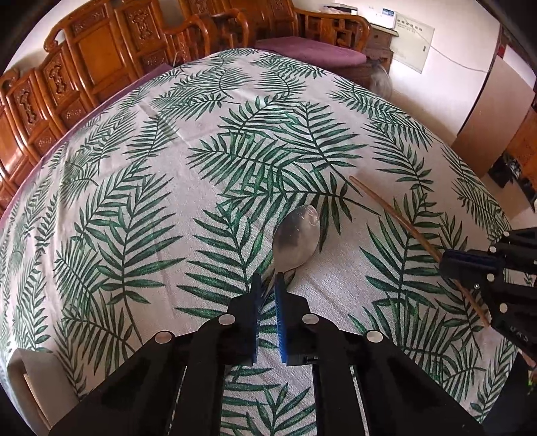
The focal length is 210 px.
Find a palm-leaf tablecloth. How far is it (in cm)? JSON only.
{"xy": [168, 167], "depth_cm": 18.3}
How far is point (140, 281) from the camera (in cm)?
13.2
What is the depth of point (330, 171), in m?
0.173
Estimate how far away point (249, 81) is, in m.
0.268
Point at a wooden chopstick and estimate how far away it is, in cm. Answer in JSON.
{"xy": [393, 214], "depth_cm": 15.2}
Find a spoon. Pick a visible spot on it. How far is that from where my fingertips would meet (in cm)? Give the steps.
Where the fingertips would meet: at (267, 282), depth ~ 13.1 cm
Spoon: at (295, 239), depth ~ 13.5 cm
Forward = object depth - fingertip depth = 13.5 - 13.1 = 0.4 cm
Right of the fingertips ~ 1.8 cm
Down from the fingertips ~ -2.7 cm
Straight-line distance = sqrt(forward**2 + right**2 + down**2) = sqrt(0.4**2 + 1.8**2 + (-2.7)**2) = 3.3 cm
